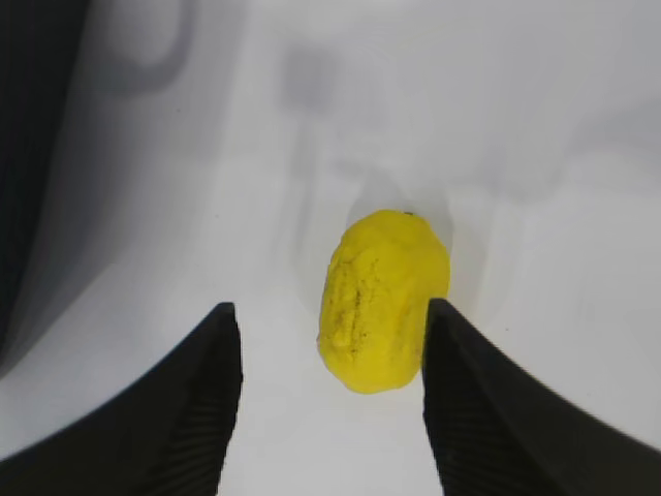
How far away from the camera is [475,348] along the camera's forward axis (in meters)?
0.094

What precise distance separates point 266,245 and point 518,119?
121 millimetres

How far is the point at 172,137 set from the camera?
252mm

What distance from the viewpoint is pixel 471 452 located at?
0.279 ft

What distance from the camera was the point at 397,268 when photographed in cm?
17.0

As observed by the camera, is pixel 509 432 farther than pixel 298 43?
No

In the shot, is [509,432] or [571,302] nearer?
[509,432]

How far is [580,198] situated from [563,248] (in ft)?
0.067

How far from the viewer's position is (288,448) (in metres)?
0.219

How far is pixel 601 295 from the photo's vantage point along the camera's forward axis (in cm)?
19.3

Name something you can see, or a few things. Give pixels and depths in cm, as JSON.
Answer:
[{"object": "lemon", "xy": [382, 300], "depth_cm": 17.0}]

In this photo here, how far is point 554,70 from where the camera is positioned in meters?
0.207

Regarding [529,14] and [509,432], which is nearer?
[509,432]

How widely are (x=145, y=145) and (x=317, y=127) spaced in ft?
0.297

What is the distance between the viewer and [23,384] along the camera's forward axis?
259 mm

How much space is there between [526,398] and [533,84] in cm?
16.5

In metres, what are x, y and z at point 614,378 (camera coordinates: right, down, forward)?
(0.104, 0.055, 0.189)

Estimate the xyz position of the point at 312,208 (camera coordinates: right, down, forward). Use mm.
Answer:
(-9, -9, 229)
